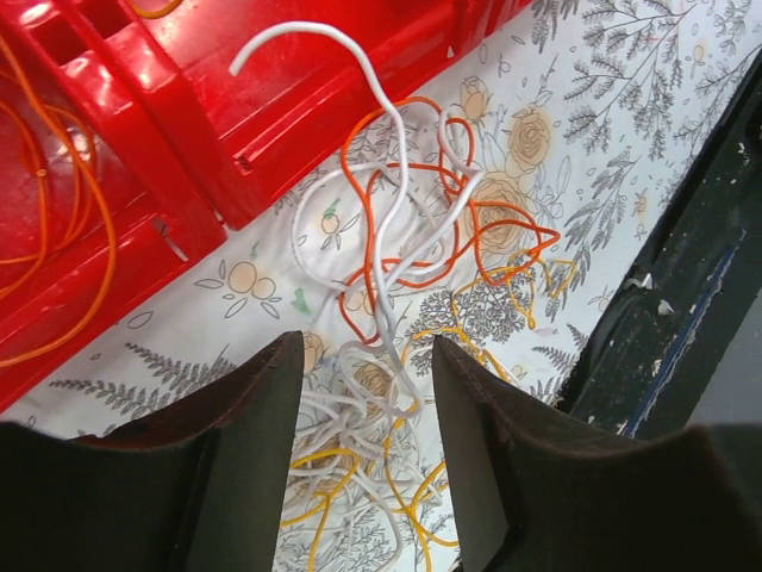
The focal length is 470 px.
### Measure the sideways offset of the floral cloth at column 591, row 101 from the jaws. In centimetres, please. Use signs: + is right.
11.8

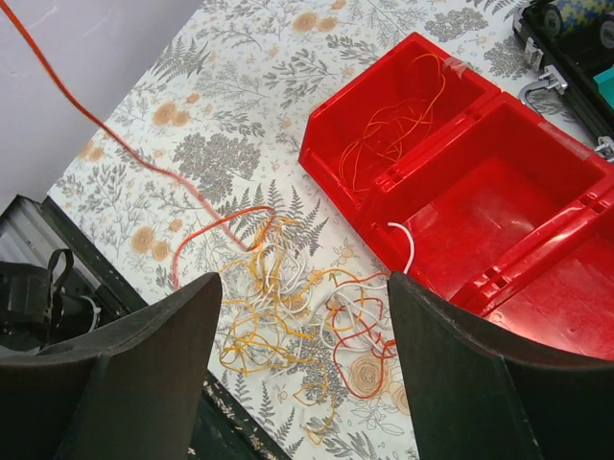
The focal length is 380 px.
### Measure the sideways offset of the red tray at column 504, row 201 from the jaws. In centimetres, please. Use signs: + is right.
19.6

